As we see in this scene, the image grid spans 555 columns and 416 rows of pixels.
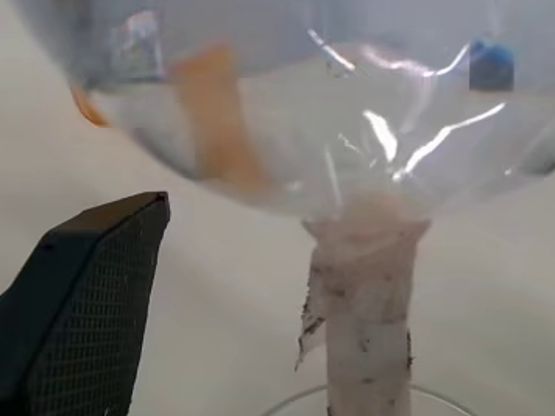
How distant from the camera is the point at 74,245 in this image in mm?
74

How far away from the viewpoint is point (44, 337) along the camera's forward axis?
0.063 metres

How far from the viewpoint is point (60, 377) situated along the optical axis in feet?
0.213

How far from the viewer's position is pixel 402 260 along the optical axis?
0.094 metres

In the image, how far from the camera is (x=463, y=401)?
0.131 metres

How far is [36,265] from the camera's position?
0.235 feet

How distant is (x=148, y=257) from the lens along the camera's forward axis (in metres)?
0.093

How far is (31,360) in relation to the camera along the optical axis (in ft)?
0.201

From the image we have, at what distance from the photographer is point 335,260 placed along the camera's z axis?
0.095 metres
